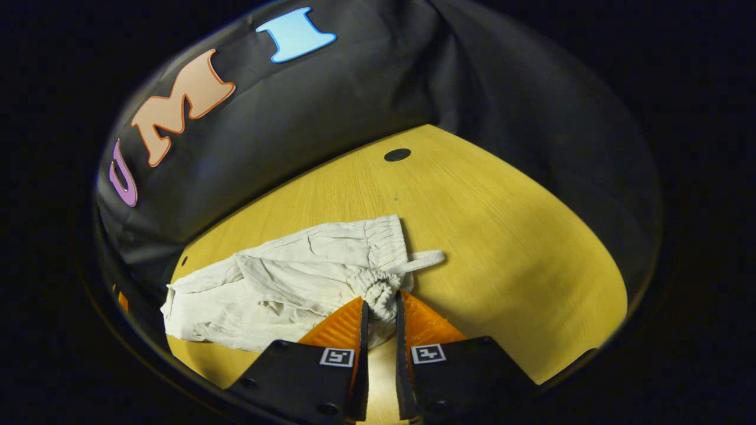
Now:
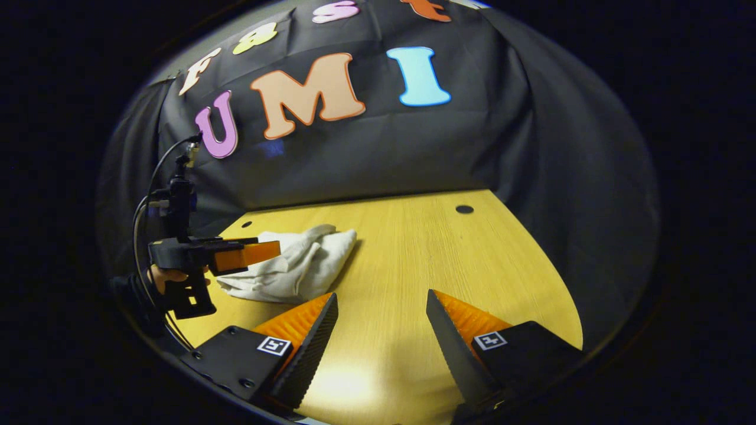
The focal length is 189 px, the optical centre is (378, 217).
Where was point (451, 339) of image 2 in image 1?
on the gripper
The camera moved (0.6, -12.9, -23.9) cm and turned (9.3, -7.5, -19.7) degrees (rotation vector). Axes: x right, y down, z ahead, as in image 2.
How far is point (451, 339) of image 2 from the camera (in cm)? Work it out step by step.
In image 1: it moves with the camera, so can't triangulate
Depth by eye ≈ 8.1 cm
